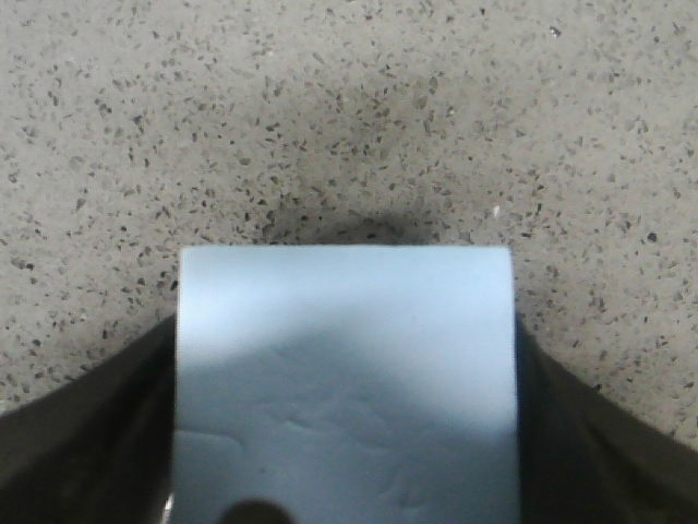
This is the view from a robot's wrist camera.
[request] What's the range from the camera to pixel column 630, row 296?
[reply] 6.1 inches
[request] I'd like to know the distance between pixel column 356, row 342 and pixel column 256, row 385.
[reply] 0.7 inches
[request] Quick one: pixel column 58, row 64 or pixel column 591, row 452, which is farther out from the camera?
[reply] Pixel column 58, row 64
